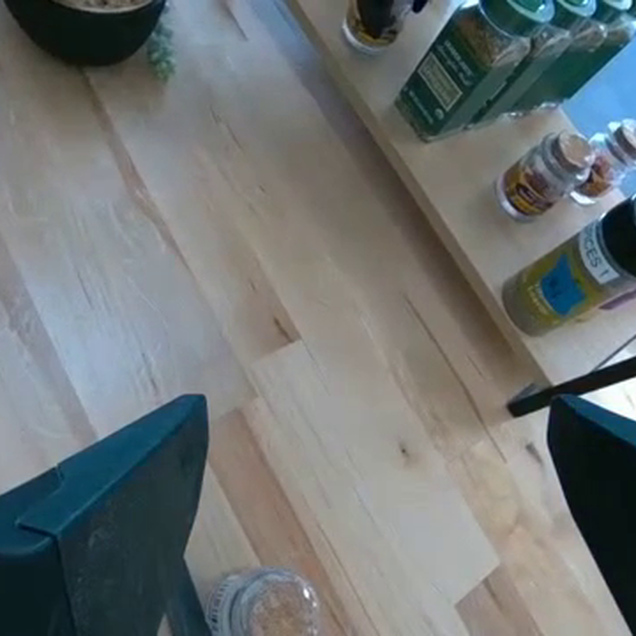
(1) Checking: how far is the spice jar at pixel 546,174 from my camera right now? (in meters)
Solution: 0.379 meters
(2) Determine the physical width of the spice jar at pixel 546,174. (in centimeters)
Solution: 3.7 centimeters
